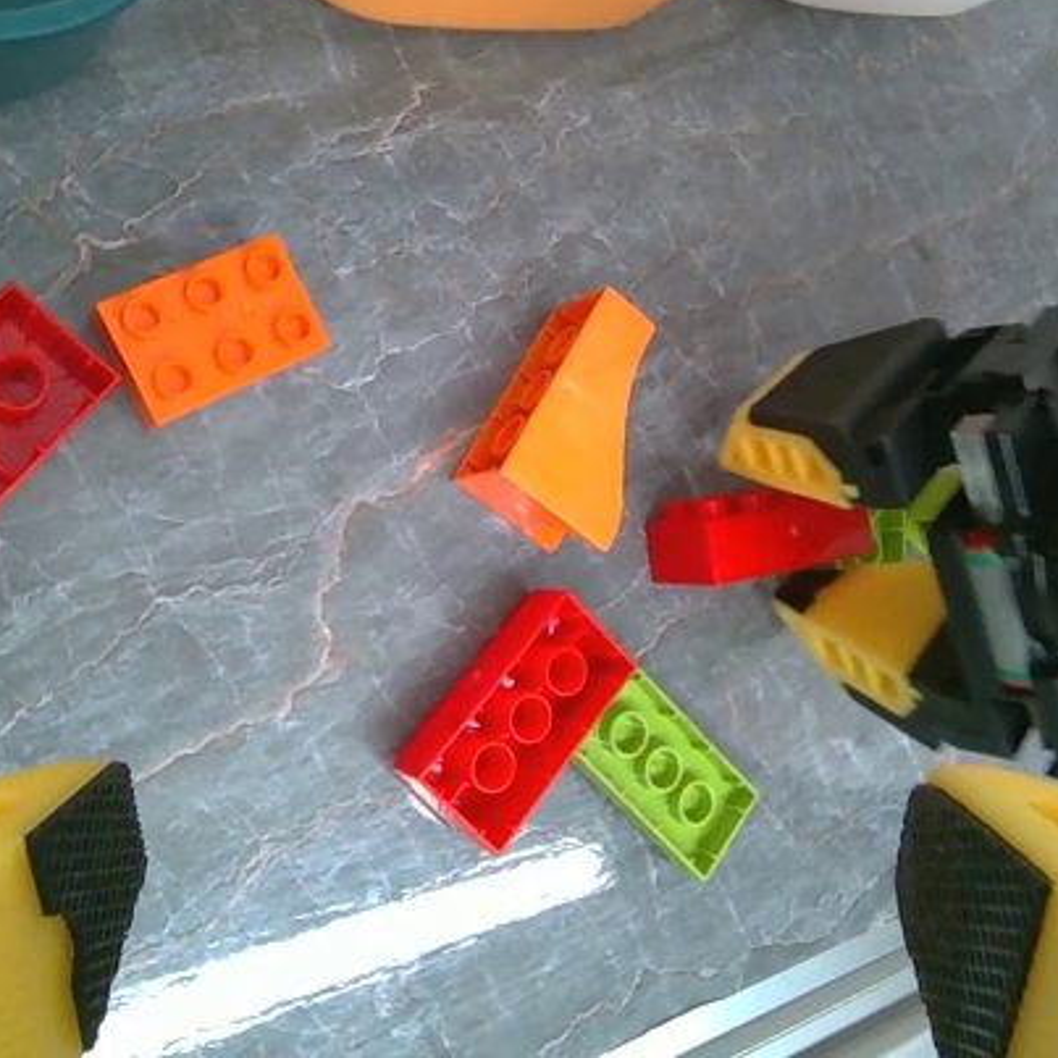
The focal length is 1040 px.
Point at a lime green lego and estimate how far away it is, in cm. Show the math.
Location: (644, 749)
Opposite edges: (632, 815), (706, 741)
Apparent size = √((706 − 632)² + (815 − 741)²) = 105 px
Physical size ≈ 3.2 cm
Depth = focal length × physical size ÷ apparent size = 1040 × 3.2 ÷ 105 = 31.7 cm
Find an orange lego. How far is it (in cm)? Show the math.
Location: (232, 321)
Opposite edges: (126, 365), (301, 286)
Apparent size = √((301 − 126)² + (365 − 286)²) = 192 px
Physical size ≈ 4.7 cm
Depth = focal length × physical size ÷ apparent size = 1040 × 4.7 ÷ 192 = 25.5 cm
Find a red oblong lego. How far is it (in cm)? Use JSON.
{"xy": [9, 387], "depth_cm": 22.7}
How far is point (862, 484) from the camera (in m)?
0.25
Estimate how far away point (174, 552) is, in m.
0.26
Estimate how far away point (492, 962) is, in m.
0.28
